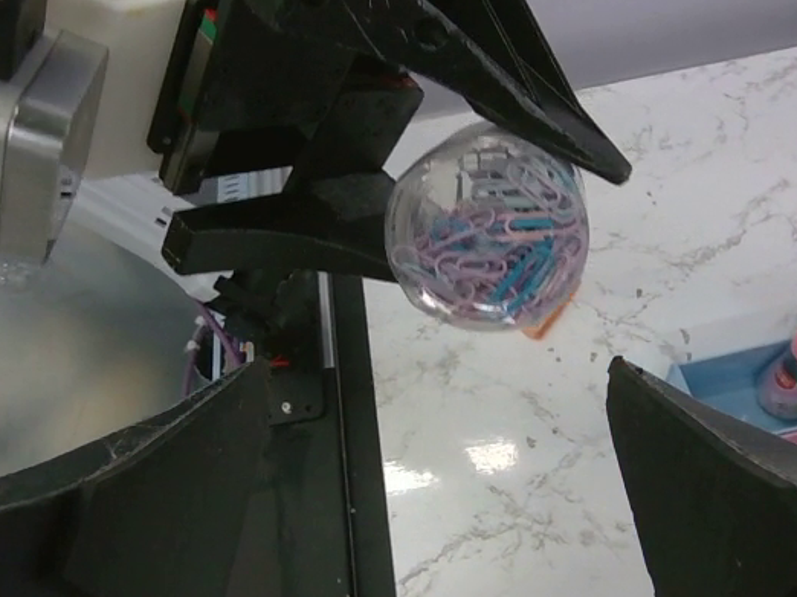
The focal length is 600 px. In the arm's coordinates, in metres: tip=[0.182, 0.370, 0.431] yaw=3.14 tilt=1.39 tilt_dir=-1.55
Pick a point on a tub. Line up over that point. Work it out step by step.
Tub: at (486, 240)
Where the gripper would land: (493, 559)
Offset right in the picture ≈ 0.014 m
Offset up in the picture ≈ 0.043 m
Picture right, in the arm's axes = (cos(yaw), sin(yaw)) = (cos(3.14), sin(3.14)) = (-1.000, 0.002)
Picture up, in the arm's axes = (-sin(yaw), cos(yaw)) = (-0.002, -1.000)
Move = offset right · picture right + offset up · picture up = 0.014 · (-1.000, 0.002) + 0.043 · (-0.002, -1.000) = (-0.014, -0.043) m
Goal = tip + move = (0.182, 0.370) + (-0.014, -0.043) = (0.168, 0.327) m
Distance to move = √((-0.014)² + (-0.043)²) = 0.045 m
Lined up to begin with (within 0.02 m)? 0.045 ≥ 0.02, so no
